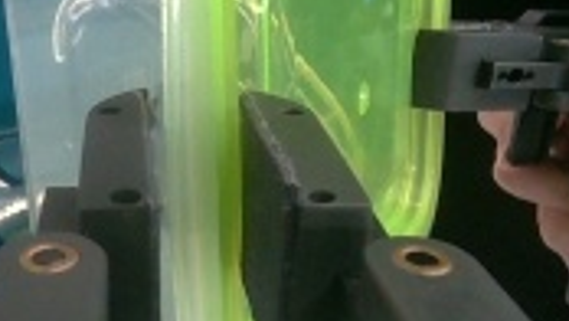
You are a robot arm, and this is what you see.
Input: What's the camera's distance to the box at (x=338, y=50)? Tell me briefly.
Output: Estimated at 19.9 cm.
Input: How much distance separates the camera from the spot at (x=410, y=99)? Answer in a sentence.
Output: Its depth is about 22.7 cm.
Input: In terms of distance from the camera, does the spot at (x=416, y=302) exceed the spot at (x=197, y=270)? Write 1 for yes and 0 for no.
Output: 0
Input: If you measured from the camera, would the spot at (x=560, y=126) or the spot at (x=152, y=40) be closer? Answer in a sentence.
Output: The nearer one is the spot at (x=152, y=40).
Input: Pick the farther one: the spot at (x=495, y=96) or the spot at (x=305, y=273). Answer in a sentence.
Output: The spot at (x=495, y=96) is the farther one.
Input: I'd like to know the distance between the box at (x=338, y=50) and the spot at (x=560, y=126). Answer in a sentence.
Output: I get 12.1 cm.
